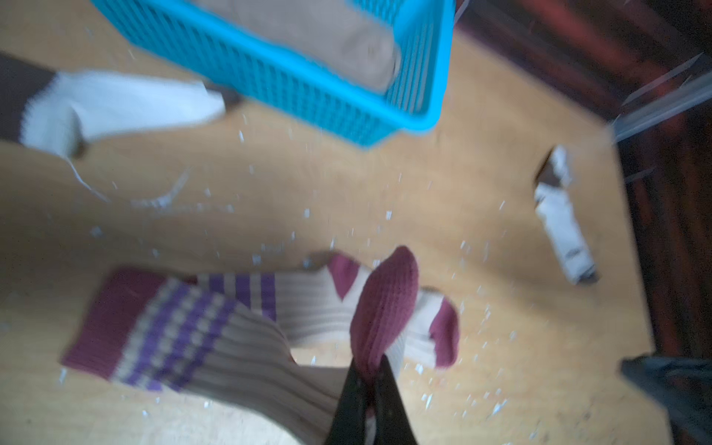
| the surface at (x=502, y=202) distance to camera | 39.7 centimeters. |
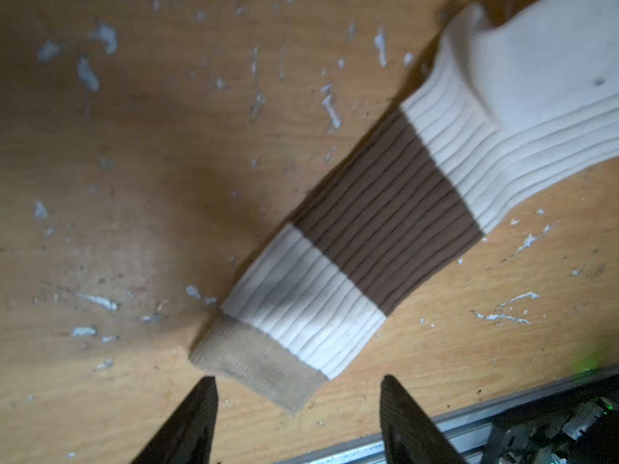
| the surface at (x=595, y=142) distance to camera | 14.5 centimeters. |
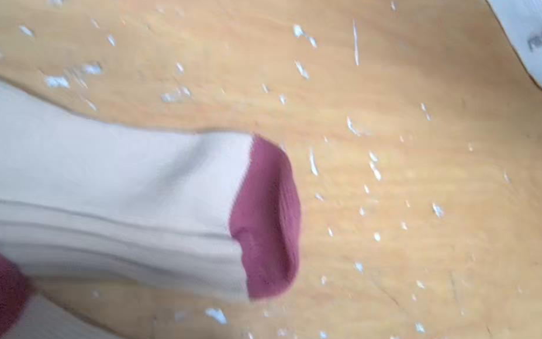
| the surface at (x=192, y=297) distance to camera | 16.7 centimeters. |
